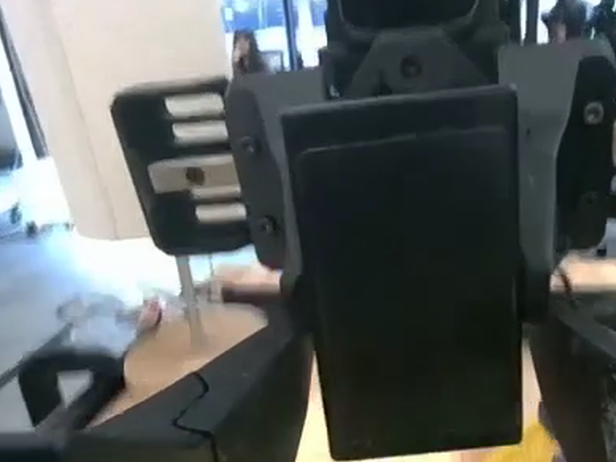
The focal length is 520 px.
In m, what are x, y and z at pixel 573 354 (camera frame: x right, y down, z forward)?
(0.045, 0.021, 0.081)

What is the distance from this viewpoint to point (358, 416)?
0.318 feet

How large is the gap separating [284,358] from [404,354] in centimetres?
2.3

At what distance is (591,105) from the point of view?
4.86 inches

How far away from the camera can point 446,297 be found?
8.8cm

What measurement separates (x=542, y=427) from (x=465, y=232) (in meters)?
0.288

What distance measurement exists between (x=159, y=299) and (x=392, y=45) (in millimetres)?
465

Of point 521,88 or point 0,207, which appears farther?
point 0,207

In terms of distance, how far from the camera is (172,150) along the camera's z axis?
0.554 ft

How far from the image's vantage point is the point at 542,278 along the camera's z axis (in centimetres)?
8.7

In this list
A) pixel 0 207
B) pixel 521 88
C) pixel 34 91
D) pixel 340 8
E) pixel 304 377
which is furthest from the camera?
pixel 0 207

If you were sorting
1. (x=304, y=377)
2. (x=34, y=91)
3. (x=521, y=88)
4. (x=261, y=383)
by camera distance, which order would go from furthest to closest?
(x=34, y=91) > (x=521, y=88) > (x=304, y=377) > (x=261, y=383)

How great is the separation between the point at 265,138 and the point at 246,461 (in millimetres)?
91

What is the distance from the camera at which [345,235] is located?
0.088 metres

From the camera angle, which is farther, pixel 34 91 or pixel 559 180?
pixel 34 91

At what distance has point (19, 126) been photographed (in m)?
4.395

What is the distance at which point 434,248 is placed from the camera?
0.087 metres

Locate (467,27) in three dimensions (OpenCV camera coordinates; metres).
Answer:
(0.045, -0.058, 0.142)

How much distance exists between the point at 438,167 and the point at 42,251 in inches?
156.43

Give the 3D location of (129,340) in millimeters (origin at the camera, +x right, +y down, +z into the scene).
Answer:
(-178, 111, 550)

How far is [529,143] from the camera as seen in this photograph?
0.108m

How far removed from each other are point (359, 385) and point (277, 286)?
22.77 inches

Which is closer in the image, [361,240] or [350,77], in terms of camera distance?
[361,240]
